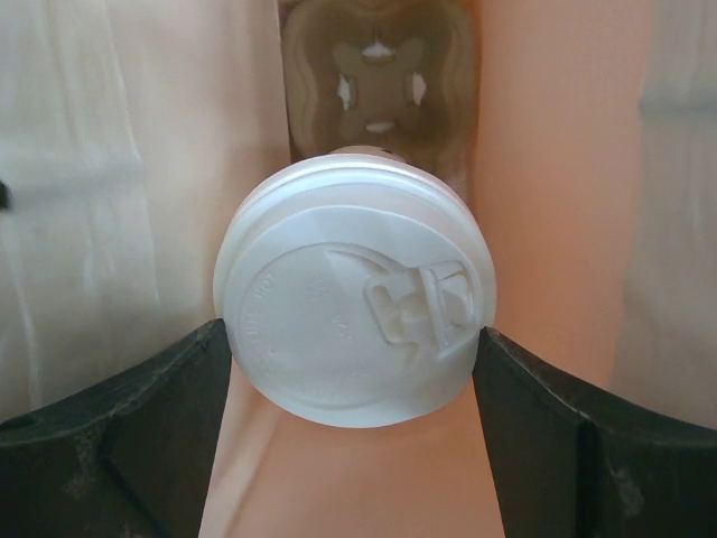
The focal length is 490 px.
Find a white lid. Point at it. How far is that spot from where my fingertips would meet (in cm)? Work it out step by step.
Where the fingertips would meet: at (351, 334), depth: about 14.9 cm
White lid: at (355, 279), depth: about 13.1 cm
Forward = object depth - fingertip depth = 13.1 - 14.9 = -1.8 cm
Right of the fingertips: about 0.1 cm
Down from the fingertips: about -1.7 cm
Straight-line distance = sqrt(forward^2 + right^2 + down^2) = sqrt((-1.8)^2 + 0.1^2 + (-1.7)^2) = 2.5 cm
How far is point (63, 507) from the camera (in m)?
0.064
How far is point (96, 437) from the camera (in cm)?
7.2
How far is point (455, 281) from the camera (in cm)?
13.2
